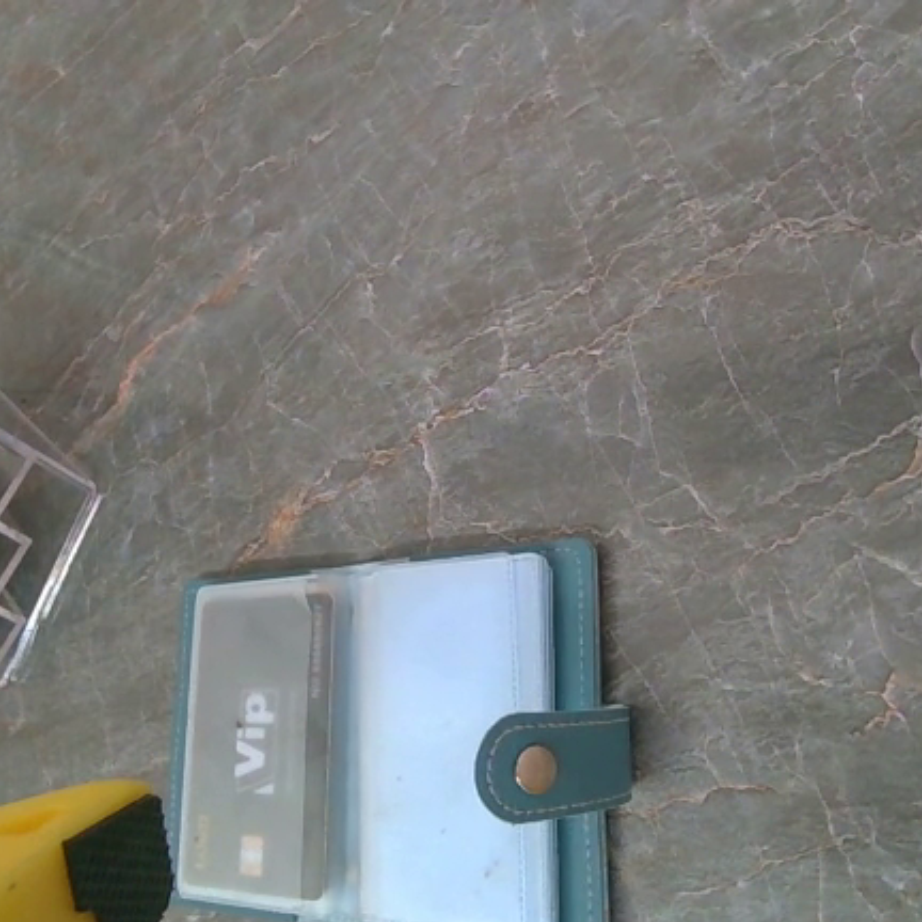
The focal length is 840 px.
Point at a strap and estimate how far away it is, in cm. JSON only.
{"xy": [560, 767], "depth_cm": 17.4}
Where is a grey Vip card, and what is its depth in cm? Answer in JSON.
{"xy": [261, 748], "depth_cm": 24.9}
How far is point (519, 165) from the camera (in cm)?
25.3
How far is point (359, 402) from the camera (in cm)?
26.9
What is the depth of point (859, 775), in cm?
17.9
